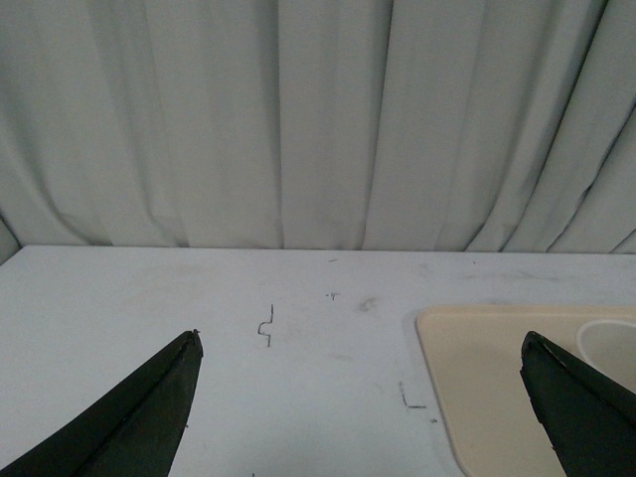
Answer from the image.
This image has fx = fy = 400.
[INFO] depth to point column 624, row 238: 595 millimetres.
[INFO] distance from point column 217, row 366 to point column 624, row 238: 613 millimetres.
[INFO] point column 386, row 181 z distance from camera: 521 millimetres.
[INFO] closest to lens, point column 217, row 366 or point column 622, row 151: Point column 217, row 366.
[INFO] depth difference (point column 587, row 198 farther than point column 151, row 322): 78 millimetres.
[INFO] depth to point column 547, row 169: 517 millimetres.
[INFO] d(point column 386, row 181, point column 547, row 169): 212 millimetres.
